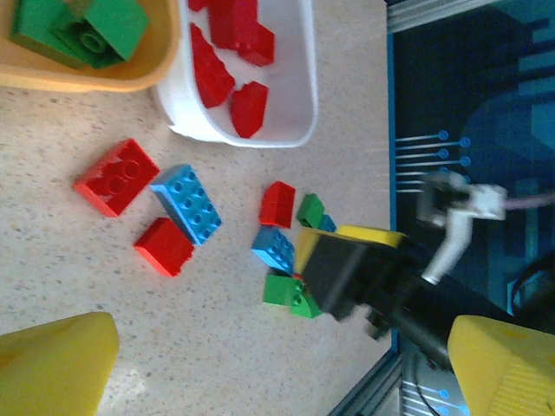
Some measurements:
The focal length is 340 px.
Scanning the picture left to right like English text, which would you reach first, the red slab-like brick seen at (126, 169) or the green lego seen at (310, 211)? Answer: the red slab-like brick
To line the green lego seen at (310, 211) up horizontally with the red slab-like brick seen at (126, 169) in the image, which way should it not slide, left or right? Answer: right
